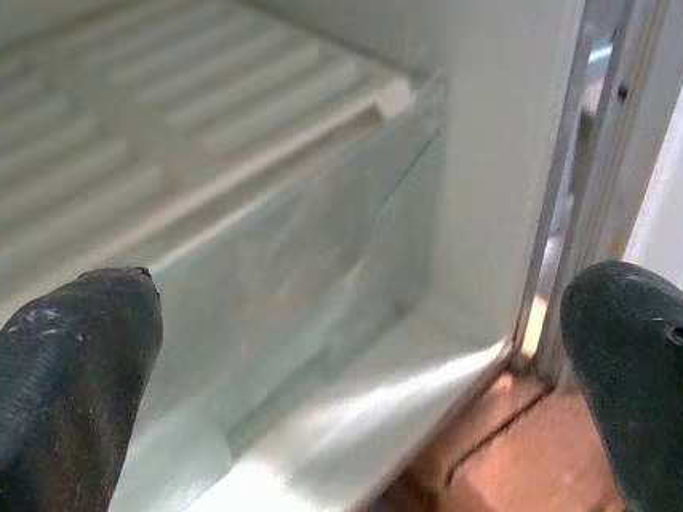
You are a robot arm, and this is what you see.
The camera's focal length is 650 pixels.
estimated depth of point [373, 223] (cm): 46.4
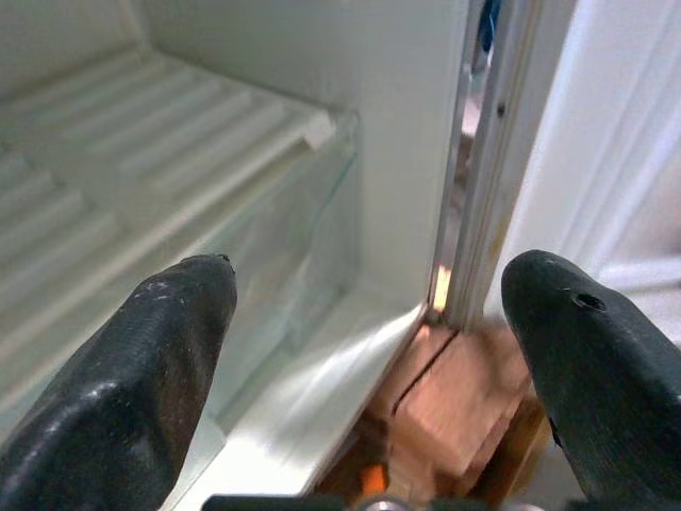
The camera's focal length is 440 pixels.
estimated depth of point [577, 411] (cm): 7.5
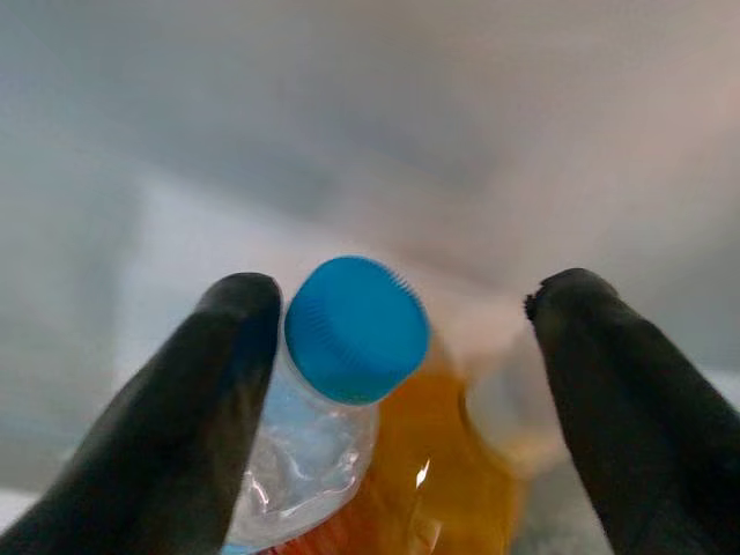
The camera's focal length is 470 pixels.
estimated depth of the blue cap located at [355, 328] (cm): 9.2
